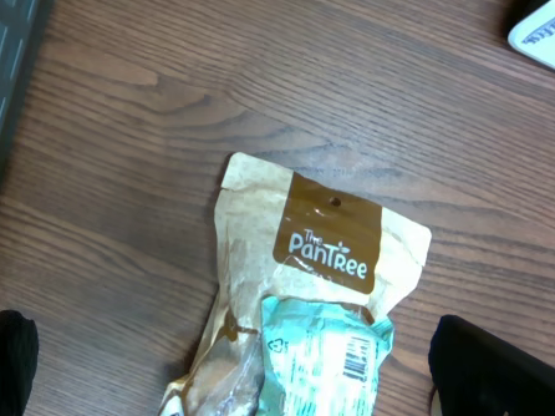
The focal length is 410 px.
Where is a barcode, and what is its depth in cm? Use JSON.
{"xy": [357, 349], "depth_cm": 23.7}
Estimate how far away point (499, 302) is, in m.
0.291
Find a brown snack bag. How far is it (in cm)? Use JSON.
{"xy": [316, 245], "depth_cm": 25.7}
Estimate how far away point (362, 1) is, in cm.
28.4
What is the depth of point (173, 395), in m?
0.263
